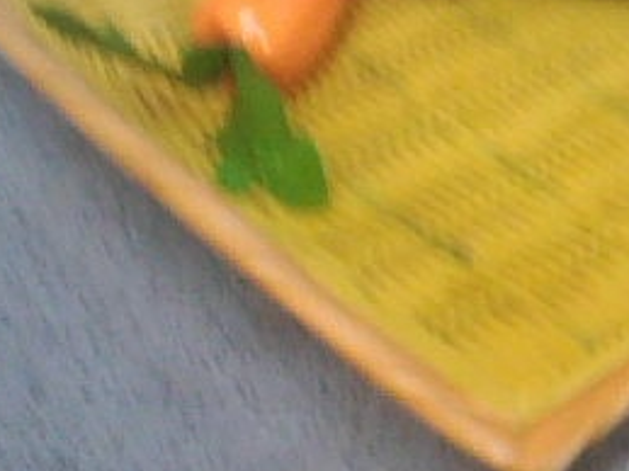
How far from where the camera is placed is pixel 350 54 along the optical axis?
1.387 feet

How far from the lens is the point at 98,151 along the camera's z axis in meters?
0.41

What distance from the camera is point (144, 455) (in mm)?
320

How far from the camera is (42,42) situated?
13.43 inches

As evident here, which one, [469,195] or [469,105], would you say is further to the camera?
[469,105]

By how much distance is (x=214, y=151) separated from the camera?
383 mm

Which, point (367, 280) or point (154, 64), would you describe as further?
point (154, 64)

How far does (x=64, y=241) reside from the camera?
0.38m

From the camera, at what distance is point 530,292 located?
1.109 feet

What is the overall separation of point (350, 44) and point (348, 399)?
0.15 meters

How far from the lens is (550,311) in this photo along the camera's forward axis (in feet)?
1.09

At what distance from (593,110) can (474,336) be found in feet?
0.35

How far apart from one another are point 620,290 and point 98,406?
15.0cm

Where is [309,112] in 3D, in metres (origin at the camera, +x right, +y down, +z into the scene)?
(-0.001, -0.040, 0.402)

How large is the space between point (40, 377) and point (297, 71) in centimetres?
13.1

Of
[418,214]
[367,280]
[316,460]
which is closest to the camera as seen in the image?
[316,460]

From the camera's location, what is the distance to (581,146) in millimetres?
381

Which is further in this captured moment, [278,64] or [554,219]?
[278,64]

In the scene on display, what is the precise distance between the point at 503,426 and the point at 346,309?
4.7 cm

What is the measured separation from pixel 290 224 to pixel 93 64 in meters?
0.07

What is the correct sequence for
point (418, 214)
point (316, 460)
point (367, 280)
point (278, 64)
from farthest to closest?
point (278, 64)
point (418, 214)
point (367, 280)
point (316, 460)

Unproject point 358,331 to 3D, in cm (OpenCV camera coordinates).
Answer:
(1.0, 2.1, 26.4)

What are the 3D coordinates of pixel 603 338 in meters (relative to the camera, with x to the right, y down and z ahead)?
(0.080, 0.028, 0.323)
